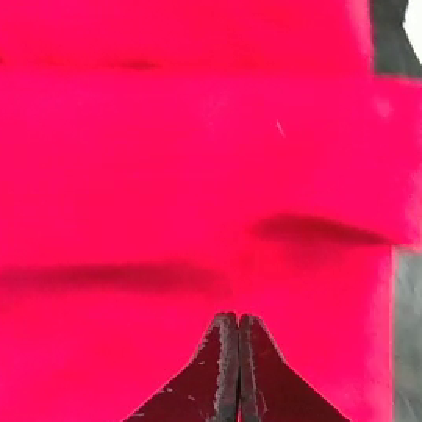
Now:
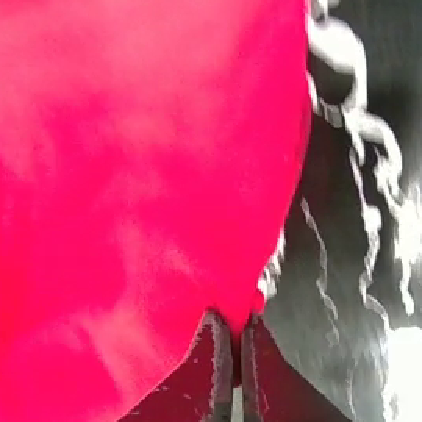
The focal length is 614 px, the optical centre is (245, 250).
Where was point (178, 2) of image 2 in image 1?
out of view
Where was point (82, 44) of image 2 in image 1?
out of view
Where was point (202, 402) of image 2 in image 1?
on the gripper
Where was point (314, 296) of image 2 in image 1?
out of view
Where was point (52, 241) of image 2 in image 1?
out of view
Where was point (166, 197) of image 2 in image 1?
out of view
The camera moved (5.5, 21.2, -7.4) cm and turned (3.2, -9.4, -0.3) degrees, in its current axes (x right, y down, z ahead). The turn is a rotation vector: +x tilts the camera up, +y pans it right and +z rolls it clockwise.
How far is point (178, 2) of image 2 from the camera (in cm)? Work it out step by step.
Match in image 1: out of view, so can't triangulate
Depth by eye ≈ 23.3 cm
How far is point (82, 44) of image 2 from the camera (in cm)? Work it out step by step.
Match in image 1: out of view, so can't triangulate
Depth by eye ≈ 24.4 cm
